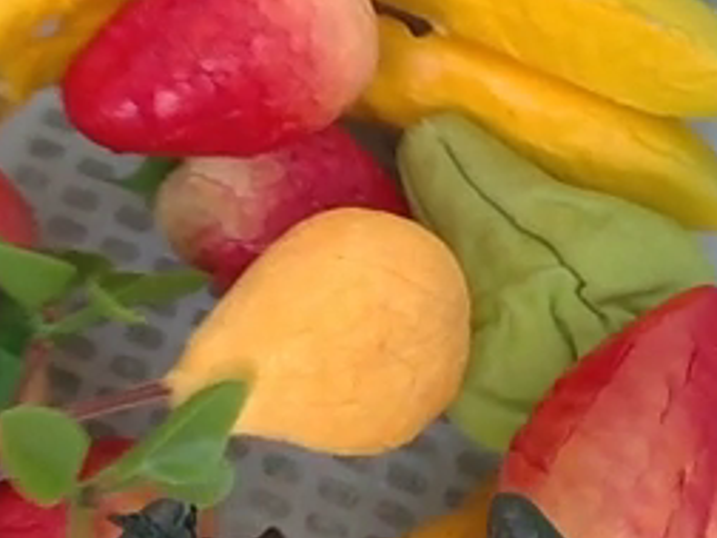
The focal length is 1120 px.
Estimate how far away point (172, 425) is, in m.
0.22
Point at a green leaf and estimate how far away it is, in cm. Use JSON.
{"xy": [41, 442], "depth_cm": 20.5}
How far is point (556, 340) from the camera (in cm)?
24.0
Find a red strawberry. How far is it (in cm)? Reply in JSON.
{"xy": [226, 209], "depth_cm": 26.6}
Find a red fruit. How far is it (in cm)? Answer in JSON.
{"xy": [655, 451], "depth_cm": 20.3}
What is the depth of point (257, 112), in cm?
24.4
